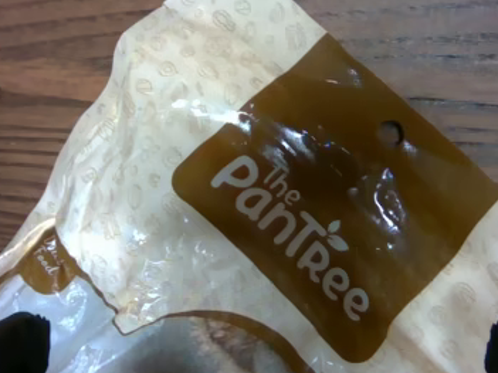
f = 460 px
[request] How far forward of the tool tip is the snack bag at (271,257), along the tool axis?
[reply] Approx. 43 millimeters
